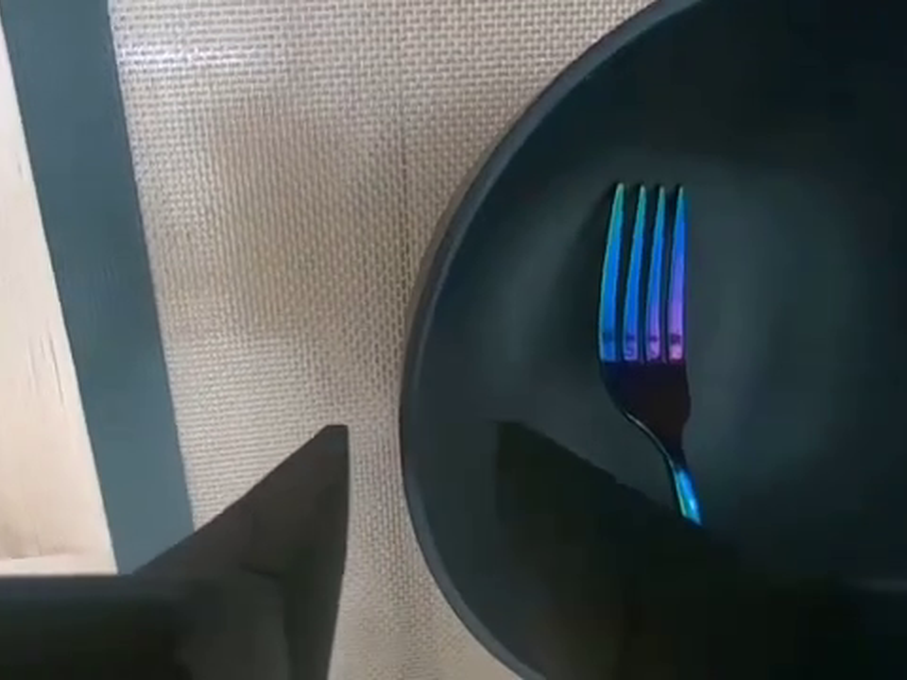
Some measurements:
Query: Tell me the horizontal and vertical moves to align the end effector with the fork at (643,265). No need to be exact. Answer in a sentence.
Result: For a straight-on approach to the fork at (643,265), shift the end effector 6 cm right and 2 cm up.
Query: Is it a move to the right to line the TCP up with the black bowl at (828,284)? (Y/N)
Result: Y.
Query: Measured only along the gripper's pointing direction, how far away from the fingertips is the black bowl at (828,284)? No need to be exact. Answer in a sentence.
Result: The fingertips would draw even with the black bowl at (828,284) after a forward move of 5 cm.
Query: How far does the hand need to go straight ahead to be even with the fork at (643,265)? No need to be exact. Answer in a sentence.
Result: The axial distance from the jaws to the fork at (643,265) is 5 cm.
